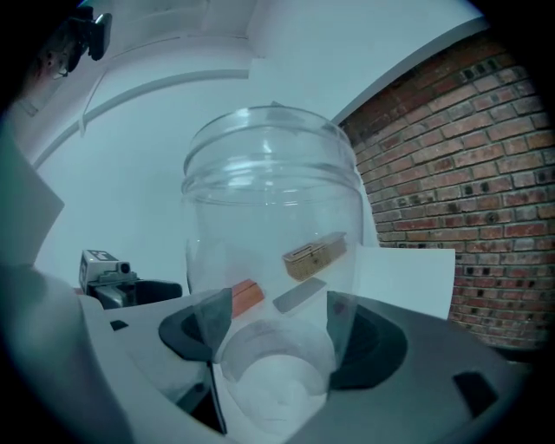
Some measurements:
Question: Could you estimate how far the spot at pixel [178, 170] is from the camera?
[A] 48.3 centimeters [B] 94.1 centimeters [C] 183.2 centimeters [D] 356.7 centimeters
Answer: A

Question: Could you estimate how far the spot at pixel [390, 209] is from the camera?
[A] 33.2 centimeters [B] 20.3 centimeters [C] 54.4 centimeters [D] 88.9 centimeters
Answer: C

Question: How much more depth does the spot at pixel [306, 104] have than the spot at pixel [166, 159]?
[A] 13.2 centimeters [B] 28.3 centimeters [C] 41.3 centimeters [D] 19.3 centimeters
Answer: A

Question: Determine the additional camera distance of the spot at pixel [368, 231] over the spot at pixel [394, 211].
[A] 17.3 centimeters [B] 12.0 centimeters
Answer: B

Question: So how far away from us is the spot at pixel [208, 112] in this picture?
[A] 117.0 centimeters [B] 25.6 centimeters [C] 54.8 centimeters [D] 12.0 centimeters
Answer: C

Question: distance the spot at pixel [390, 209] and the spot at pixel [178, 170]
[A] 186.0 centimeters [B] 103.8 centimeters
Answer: B

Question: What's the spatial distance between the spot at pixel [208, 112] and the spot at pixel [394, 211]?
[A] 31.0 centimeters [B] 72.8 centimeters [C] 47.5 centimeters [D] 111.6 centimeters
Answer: D

